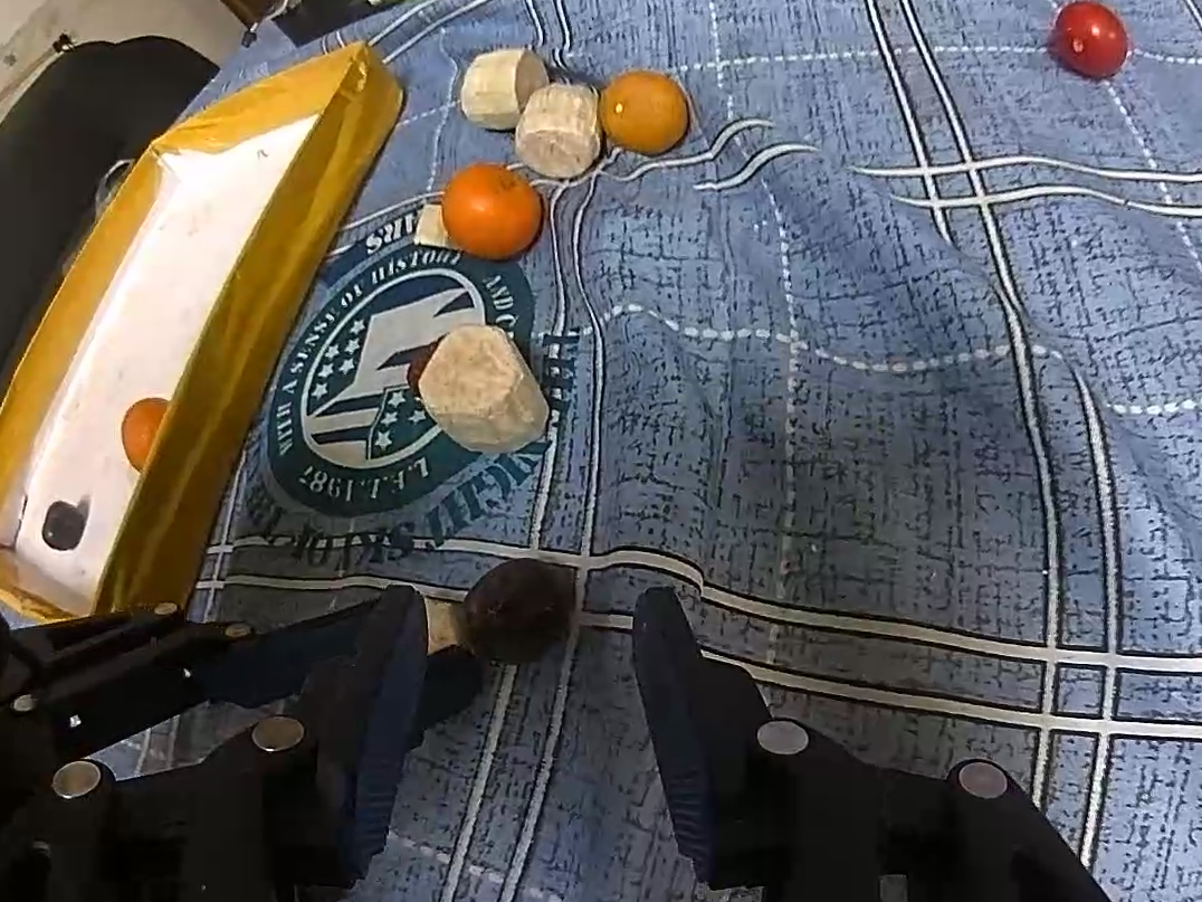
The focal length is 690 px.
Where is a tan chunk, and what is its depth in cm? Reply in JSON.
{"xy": [480, 391], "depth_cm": 18.1}
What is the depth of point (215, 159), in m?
0.422
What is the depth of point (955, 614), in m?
0.125
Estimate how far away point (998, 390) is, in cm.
13.0
